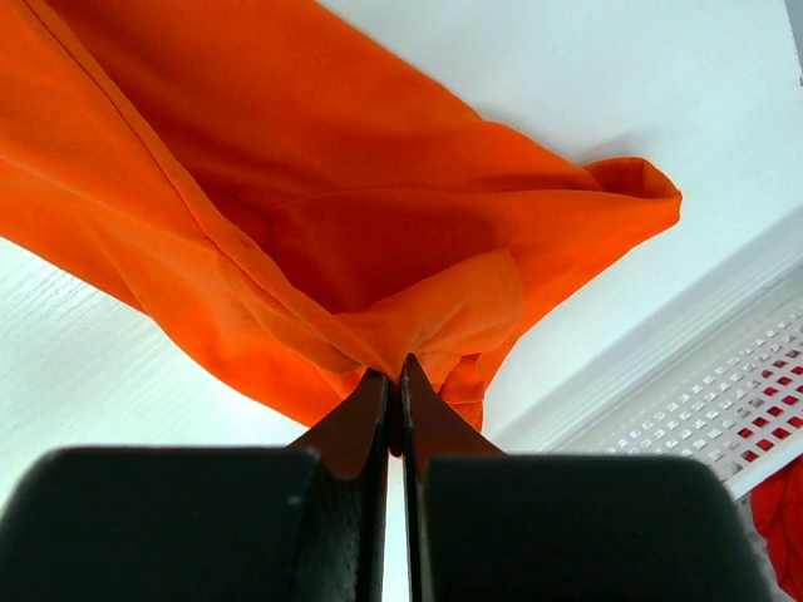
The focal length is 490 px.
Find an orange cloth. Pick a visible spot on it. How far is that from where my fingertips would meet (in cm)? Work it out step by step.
Where the fingertips would meet: at (394, 359), depth ≈ 14.9 cm
Orange cloth: at (235, 166), depth ≈ 23.9 cm
Ahead = object depth - fingertip depth = 23.9 - 14.9 = 9.0 cm
Right of the fingertips ≈ -7.9 cm
Down from the fingertips ≈ -8.4 cm
Total distance = √(ahead² + right² + down²) = √(9.0² + (-7.9)² + (-8.4)²) = 14.6 cm
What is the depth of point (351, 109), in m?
0.239
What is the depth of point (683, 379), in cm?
35.0
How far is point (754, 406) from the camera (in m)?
0.287
